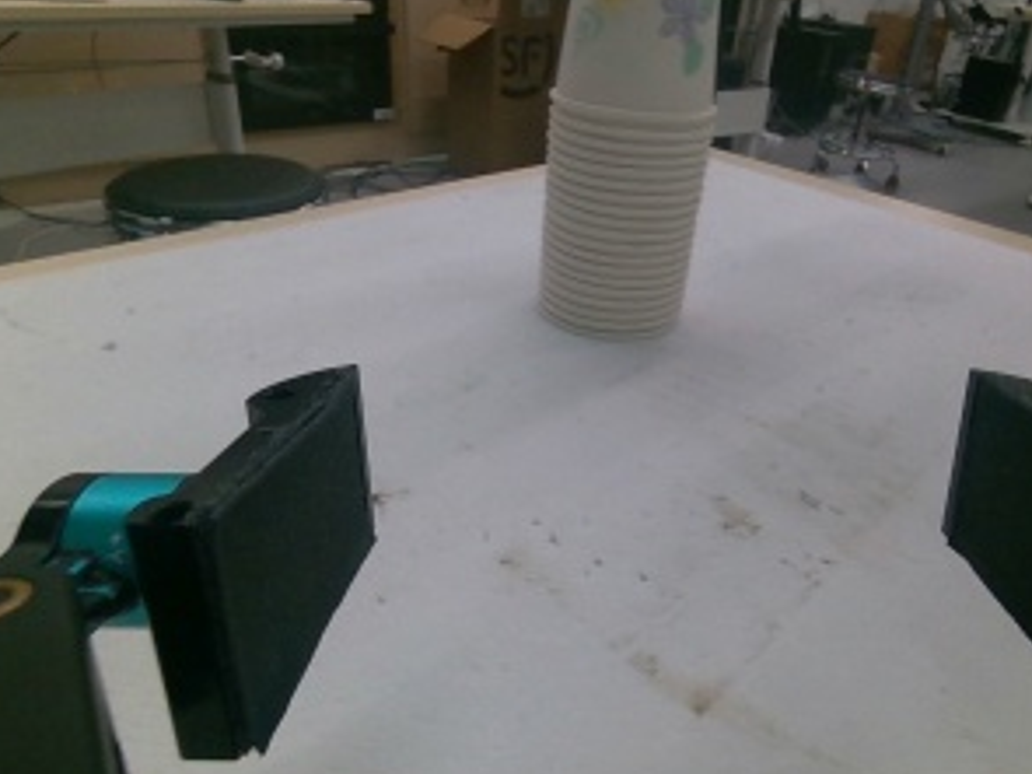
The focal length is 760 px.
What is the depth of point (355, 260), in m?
0.410
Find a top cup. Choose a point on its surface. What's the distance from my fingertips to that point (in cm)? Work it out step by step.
Where the fingertips would meet: at (656, 452), depth ≈ 11.4 cm
Top cup: at (638, 54), depth ≈ 29.6 cm
Forward = object depth − fingertip depth = 29.6 − 11.4 = 18.2 cm
Right of the fingertips ≈ 0.9 cm
Down from the fingertips ≈ -14.3 cm
Straight-line distance = √(forward² + right² + down²) = √(18.2² + 0.9² + (-14.3)²) = 23.2 cm
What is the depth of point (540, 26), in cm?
243.5
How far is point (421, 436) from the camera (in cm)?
27.7
